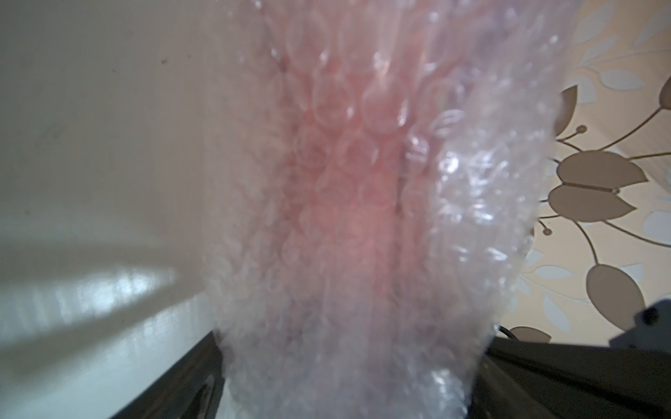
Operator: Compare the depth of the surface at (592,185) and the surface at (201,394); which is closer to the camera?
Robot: the surface at (201,394)
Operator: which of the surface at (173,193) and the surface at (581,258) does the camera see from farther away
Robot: the surface at (581,258)
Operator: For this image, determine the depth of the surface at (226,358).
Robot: roughly 111 millimeters
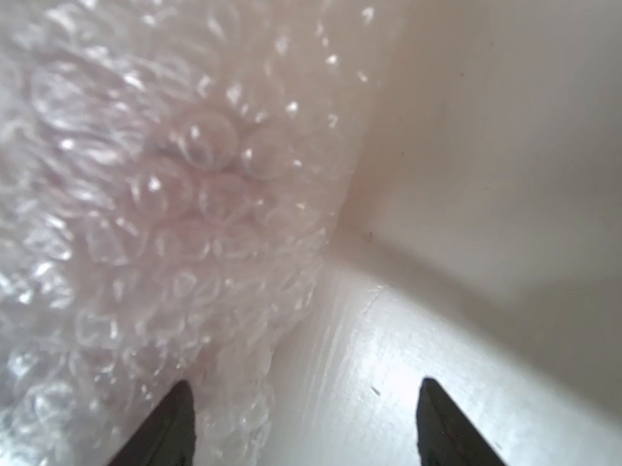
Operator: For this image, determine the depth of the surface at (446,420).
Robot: roughly 84 millimeters
